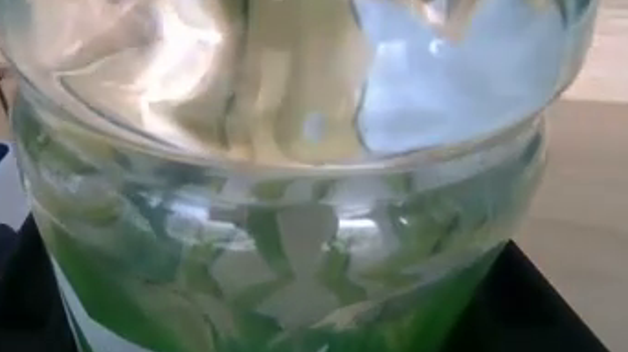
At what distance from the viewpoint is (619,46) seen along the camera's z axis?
52.8 centimetres

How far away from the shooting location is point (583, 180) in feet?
1.534

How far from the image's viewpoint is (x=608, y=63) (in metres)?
0.538

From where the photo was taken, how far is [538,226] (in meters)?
0.420

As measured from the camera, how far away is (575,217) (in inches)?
16.86

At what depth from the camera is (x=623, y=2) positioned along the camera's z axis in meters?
0.511
